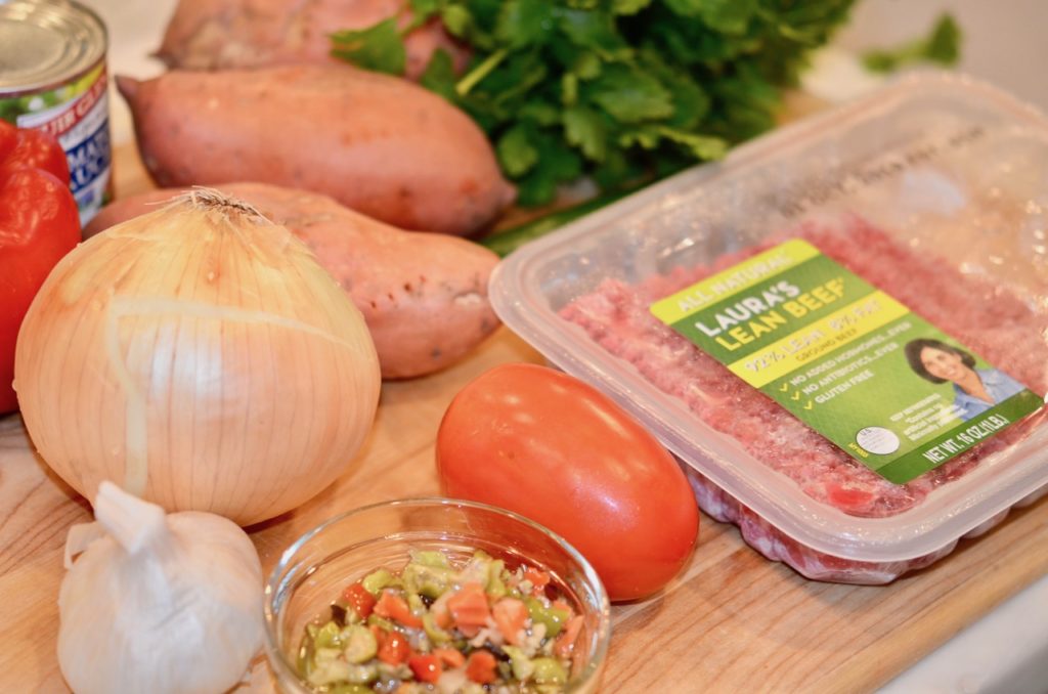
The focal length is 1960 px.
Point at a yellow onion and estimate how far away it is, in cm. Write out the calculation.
Pixel: (198, 362)
Endpoints: (20, 332), (377, 394)
Apparent size = √((377 - 20)² + (394 - 332)²) = 362 px
Physical size ≈ 9.5 cm
Depth = focal length × physical size / apparent size = 1960 × 9.5 / 362 = 51.4 cm
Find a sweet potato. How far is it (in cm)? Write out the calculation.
Pixel: (377, 271)
Endpoints: (119, 200), (495, 326)
Apparent size = √((495 - 119)² + (326 - 200)²) = 397 px
Physical size ≈ 12.2 cm
Depth = focal length × physical size / apparent size = 1960 × 12.2 / 397 = 60.2 cm
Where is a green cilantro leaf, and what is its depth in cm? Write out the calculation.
Pixel: (920, 49)
Endpoints: (866, 67), (960, 37)
Apparent size = √((960 - 866)² + (67 - 37)²) = 99 px
Physical size ≈ 4.2 cm
Depth = focal length × physical size / apparent size = 1960 × 4.2 / 99 = 83.2 cm
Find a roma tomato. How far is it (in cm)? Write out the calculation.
Pixel: (571, 473)
Endpoints: (455, 395), (689, 553)
Apparent size = √((689 - 455)² + (553 - 395)²) = 282 px
Physical size ≈ 7.7 cm
Depth = focal length × physical size / apparent size = 1960 × 7.7 / 282 = 53.5 cm
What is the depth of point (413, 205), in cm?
65.5
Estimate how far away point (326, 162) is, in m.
0.643
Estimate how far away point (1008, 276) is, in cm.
63.4
